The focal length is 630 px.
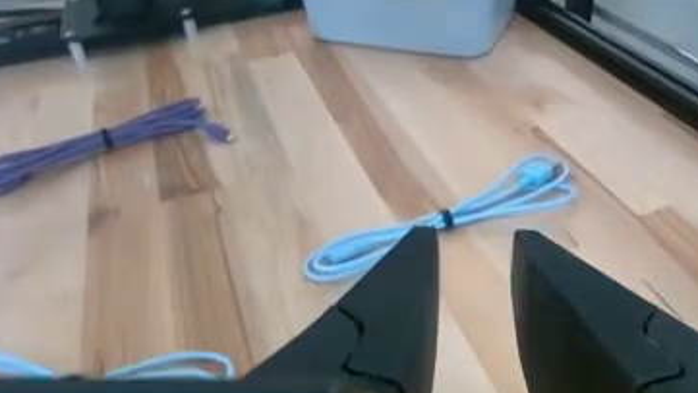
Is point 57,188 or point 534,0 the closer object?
point 57,188

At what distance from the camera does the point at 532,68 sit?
0.517m

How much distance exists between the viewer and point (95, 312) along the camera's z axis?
353mm

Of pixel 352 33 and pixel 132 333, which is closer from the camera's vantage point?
pixel 132 333

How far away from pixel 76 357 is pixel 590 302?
1.012 feet

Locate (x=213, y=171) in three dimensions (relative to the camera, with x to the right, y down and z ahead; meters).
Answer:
(-0.092, -0.018, 0.447)

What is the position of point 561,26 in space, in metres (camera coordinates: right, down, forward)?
(0.197, -0.158, 0.559)

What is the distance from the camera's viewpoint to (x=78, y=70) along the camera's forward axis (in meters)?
0.605

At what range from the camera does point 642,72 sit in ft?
1.544

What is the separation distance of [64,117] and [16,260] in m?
0.175

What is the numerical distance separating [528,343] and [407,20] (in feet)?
1.586

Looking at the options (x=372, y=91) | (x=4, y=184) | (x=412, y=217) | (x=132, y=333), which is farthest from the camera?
(x=372, y=91)

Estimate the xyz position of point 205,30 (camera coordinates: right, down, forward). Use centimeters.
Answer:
(-14.5, -17.1, 65.6)

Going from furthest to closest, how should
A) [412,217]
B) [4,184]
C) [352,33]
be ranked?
[352,33] → [4,184] → [412,217]

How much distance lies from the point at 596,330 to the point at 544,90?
1.478 ft

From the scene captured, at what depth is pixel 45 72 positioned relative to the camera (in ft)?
1.993

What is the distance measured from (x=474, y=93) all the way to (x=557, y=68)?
0.269ft

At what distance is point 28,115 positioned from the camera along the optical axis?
1.780 feet

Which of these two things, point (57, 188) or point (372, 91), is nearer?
point (57, 188)

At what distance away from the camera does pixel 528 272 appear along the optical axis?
0.092 m

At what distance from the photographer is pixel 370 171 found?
16.80 inches

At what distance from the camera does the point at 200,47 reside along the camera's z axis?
2.036 ft

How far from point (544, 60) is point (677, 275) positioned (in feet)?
0.859
